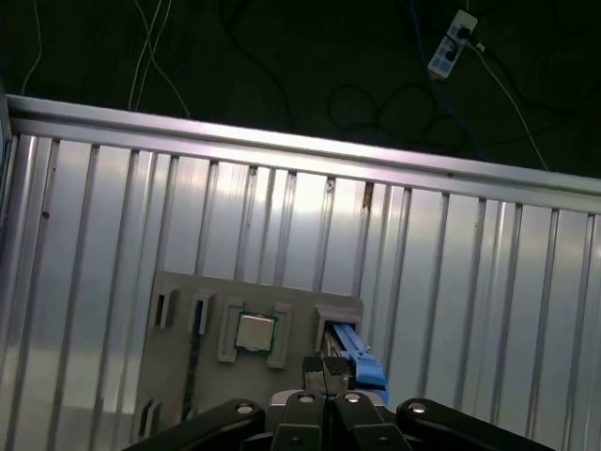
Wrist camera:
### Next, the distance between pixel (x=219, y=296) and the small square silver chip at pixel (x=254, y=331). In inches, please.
1.9

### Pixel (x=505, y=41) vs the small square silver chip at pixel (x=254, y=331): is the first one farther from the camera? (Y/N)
Y

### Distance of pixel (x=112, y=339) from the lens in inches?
14.5

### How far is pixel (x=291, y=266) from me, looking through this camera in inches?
14.9

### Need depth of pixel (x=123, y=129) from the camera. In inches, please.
14.9

